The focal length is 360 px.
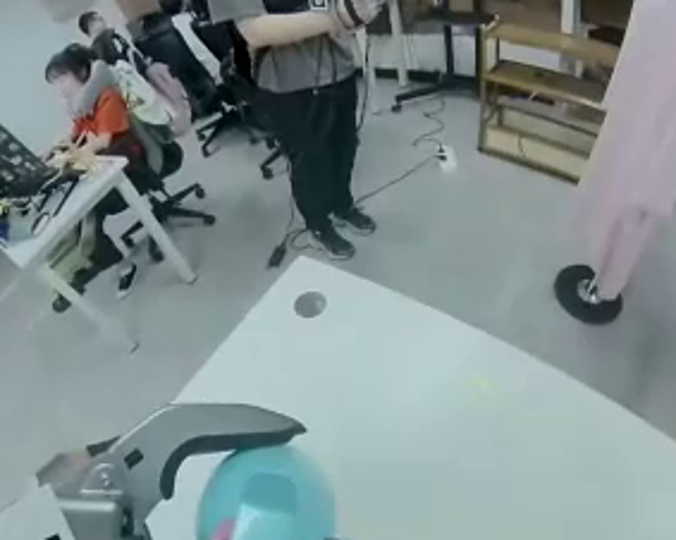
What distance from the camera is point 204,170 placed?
264.2cm

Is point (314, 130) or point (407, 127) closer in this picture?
point (314, 130)

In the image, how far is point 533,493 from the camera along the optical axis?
39.6 cm

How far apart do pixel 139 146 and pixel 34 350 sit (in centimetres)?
142.6

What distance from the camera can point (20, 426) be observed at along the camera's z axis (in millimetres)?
1322

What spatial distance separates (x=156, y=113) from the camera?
5.444 ft

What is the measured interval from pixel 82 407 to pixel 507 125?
291.1 centimetres

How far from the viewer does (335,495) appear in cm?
41.8

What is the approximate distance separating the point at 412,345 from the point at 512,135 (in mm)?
2128

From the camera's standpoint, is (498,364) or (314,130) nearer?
(498,364)

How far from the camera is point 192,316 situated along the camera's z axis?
1667mm

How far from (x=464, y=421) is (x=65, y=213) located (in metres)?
1.46

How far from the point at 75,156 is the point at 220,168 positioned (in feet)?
4.58

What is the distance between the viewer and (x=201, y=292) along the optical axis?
69.49 inches

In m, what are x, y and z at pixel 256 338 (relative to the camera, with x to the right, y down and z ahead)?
(-0.137, 0.115, 0.604)

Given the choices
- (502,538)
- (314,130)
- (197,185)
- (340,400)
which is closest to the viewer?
(502,538)

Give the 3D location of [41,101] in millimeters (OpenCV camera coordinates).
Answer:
(-3035, -2110, 3123)

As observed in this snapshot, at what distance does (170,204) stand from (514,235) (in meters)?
1.93

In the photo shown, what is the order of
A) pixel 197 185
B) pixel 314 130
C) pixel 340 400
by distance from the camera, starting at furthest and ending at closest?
pixel 197 185 > pixel 314 130 > pixel 340 400

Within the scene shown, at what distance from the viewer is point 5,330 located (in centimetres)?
188.9

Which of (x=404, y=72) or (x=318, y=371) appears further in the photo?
(x=404, y=72)

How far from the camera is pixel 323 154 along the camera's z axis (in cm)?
148.6

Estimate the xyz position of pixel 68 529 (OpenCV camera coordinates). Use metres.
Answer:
(-0.084, 0.081, 0.073)
